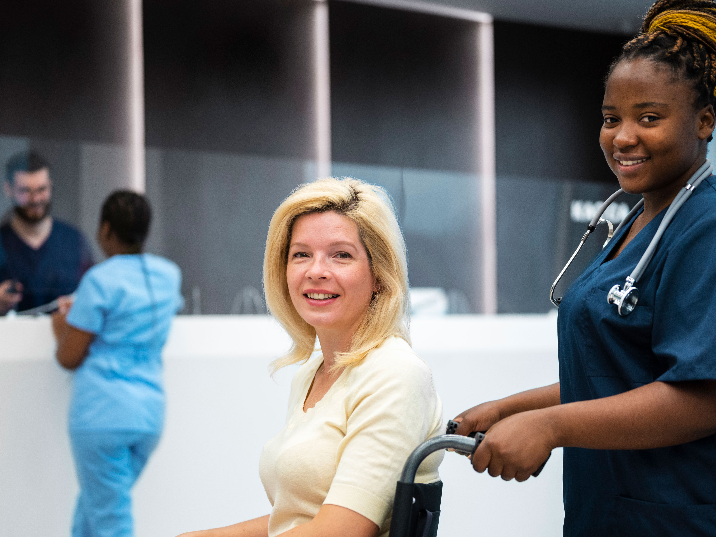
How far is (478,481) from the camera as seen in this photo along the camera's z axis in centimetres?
253

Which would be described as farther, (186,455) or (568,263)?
(186,455)

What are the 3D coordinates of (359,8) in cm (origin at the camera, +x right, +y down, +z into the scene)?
(1, -150, 415)

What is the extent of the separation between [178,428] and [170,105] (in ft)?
6.62

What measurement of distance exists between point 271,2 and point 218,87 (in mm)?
569

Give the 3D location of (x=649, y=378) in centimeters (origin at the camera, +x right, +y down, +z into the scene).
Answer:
(37, 14, 90)

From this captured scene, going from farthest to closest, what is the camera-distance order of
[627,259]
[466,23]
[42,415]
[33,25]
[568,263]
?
[466,23] > [33,25] > [42,415] > [568,263] > [627,259]

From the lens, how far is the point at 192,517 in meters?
2.40

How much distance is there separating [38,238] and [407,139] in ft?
6.75

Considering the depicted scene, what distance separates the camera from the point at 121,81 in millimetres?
3756

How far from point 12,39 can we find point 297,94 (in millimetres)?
1413

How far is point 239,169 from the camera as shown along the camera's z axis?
390cm

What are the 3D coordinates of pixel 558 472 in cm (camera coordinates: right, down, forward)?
(74, 75, 262)

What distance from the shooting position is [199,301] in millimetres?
3835

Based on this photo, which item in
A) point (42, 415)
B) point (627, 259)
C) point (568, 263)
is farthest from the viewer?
point (42, 415)

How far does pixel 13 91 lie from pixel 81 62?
35 centimetres

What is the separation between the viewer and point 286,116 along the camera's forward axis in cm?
401

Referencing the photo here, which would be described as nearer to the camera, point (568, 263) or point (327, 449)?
point (327, 449)

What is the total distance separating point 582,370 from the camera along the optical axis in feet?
3.21

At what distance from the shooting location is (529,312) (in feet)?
14.5

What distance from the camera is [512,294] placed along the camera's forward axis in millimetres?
4394

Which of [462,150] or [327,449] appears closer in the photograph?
[327,449]

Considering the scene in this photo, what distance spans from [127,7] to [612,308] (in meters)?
3.49
